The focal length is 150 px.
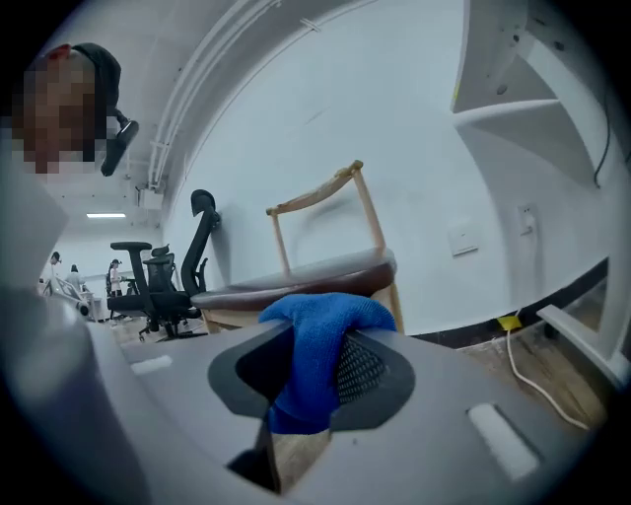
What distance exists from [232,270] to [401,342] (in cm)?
116.0

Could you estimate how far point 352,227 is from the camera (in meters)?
0.53

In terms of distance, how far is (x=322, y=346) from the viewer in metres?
0.08

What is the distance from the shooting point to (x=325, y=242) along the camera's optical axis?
59.5 centimetres

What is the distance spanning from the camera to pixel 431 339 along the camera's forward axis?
387 mm

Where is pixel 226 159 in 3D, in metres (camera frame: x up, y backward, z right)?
(0.747, -1.029, -0.747)

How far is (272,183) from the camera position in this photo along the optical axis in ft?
2.44

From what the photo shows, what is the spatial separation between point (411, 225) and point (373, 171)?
23.1 cm

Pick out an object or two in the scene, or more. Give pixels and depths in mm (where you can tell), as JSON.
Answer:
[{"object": "cloth", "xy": [316, 345], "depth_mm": 81}, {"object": "seat", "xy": [306, 276]}]

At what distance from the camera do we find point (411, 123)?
37.6 cm

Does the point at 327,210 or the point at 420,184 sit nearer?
the point at 420,184

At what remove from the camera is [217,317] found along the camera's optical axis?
0.23 meters

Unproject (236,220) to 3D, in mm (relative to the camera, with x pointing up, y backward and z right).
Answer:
(192, -947, -546)

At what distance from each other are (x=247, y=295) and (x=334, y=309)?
3.99 inches

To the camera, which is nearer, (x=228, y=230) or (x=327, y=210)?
(x=327, y=210)

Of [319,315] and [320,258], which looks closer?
[319,315]

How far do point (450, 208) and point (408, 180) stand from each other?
159 mm

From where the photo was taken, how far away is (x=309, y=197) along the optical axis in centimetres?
54.2
